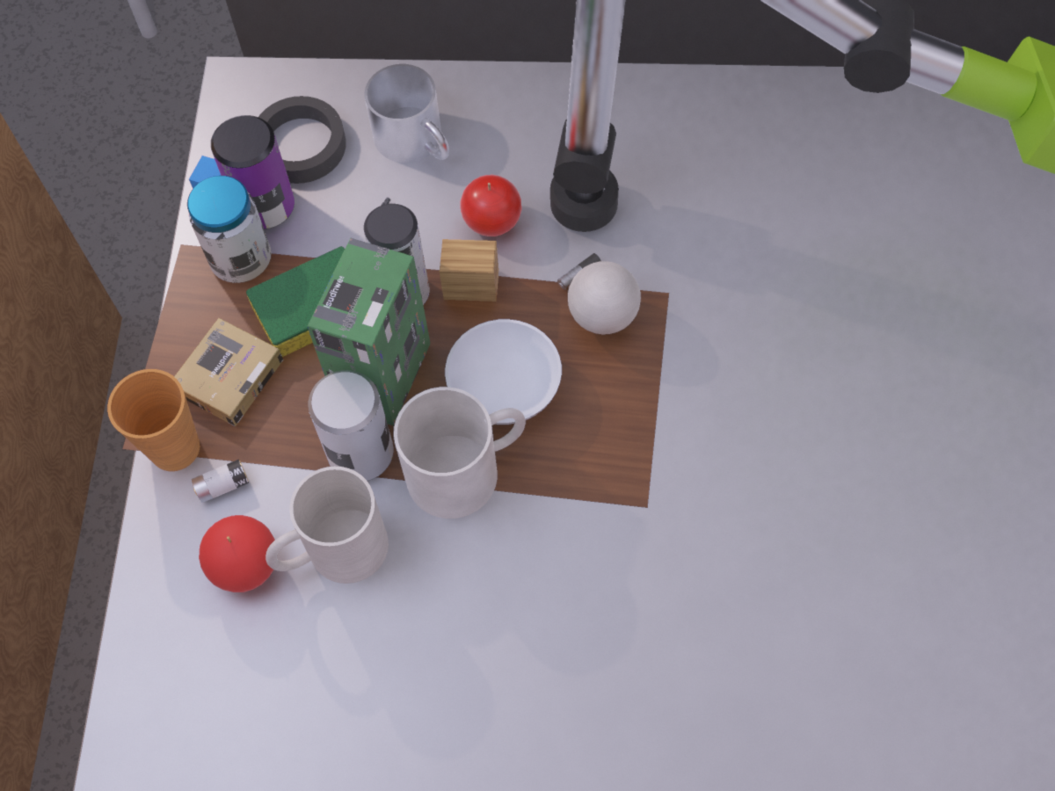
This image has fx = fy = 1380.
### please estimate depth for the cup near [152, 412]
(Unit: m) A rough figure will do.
1.4m

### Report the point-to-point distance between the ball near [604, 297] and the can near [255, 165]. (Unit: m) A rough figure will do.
0.4m

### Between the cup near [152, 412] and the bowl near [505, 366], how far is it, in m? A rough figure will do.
0.4m

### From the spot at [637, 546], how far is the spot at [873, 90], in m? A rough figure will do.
0.5m

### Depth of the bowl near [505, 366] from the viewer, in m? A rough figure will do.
1.4m

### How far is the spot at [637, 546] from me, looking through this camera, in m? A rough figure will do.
1.3m

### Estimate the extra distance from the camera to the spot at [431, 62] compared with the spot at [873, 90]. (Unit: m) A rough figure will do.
0.4m

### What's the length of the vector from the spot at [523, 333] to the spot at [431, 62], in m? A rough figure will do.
0.4m

